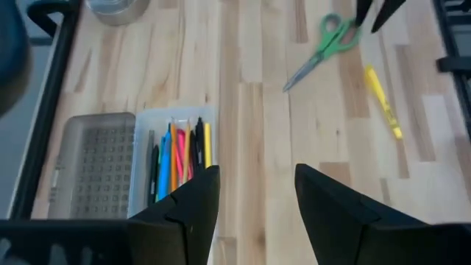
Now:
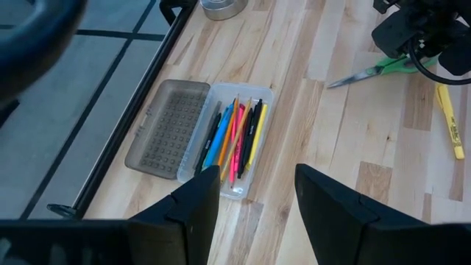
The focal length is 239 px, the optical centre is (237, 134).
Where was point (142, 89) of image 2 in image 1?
[39, 135]
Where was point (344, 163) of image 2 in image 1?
hidden
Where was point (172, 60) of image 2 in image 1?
[71, 86]
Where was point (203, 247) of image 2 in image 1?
on the gripper
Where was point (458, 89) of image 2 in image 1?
[382, 71]
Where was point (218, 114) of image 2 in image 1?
[155, 146]
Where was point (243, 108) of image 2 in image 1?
[182, 134]
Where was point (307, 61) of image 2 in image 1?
[238, 63]
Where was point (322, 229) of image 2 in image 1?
on the gripper
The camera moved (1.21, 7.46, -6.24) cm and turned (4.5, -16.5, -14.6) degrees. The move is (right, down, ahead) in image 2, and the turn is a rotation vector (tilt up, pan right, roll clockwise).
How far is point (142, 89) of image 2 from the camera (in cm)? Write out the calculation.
In image 1: (39, 135)
Lens distortion: small
Without the rotation = (39, 135) rotated by (-4.5, 16.5, 14.6) degrees = (137, 118)
Shift in y = 118 - 89 = 29 px
Pixels from centre = 118 - 134 = -16 px
Depth = (focal length * move down - pixels from centre * move ahead) / shift = (239 * 7.46 - (-16) * (-6.24)) / 29 = (1782.94 - 99.84) / 29 = 1683.1 / 29 = 58.0 cm
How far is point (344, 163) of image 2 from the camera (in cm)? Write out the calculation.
In image 1: hidden, so can't triangulate
Depth ~ 39.6 cm
